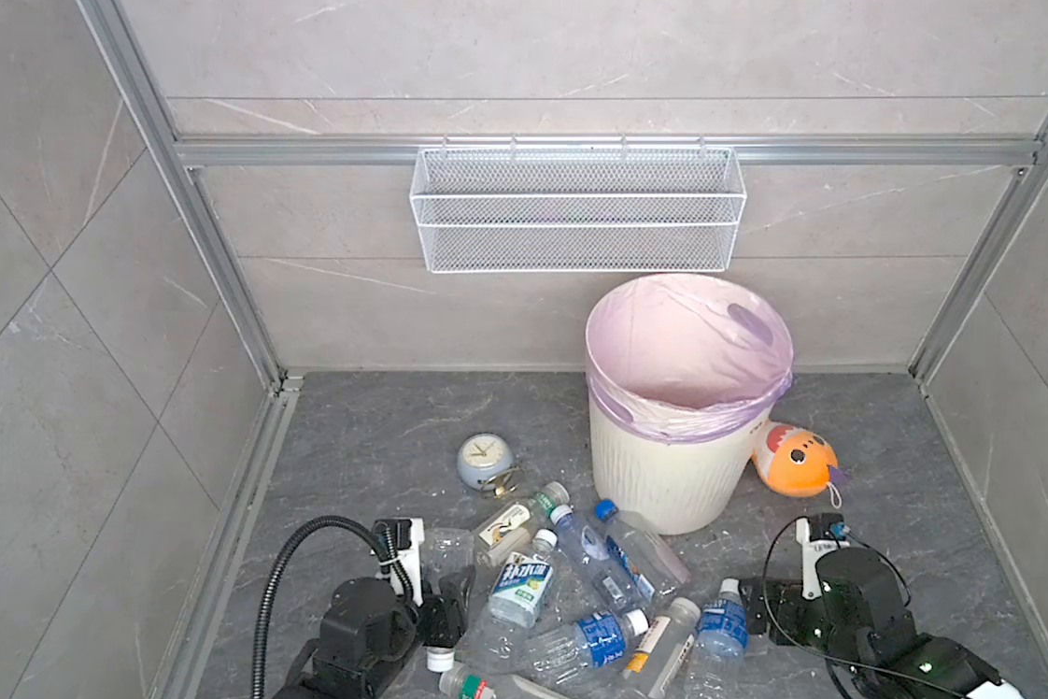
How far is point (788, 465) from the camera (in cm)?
99.3
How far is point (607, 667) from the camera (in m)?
0.877
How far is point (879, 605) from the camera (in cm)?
61.3
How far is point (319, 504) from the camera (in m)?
1.055
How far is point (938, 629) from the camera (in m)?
0.929
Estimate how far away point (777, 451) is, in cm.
101.3
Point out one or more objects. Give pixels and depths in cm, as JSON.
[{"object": "pink bin liner bag", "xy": [676, 359], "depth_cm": 103.4}, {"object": "white wire mesh basket", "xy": [471, 219], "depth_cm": 89.8}, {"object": "orange fish plush toy", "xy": [800, 463], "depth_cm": 98.6}, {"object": "cream plastic waste bin", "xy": [675, 485], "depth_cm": 89.9}]
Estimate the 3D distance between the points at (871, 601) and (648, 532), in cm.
43.1
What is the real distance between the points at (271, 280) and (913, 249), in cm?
103.6
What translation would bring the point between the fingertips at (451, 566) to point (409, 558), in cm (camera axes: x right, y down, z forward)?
-2.8, -2.8, -9.7
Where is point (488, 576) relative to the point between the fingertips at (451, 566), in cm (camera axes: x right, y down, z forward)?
2.5, 4.5, 15.6
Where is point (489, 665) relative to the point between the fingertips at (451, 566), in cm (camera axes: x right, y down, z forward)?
3.7, 14.4, 7.3
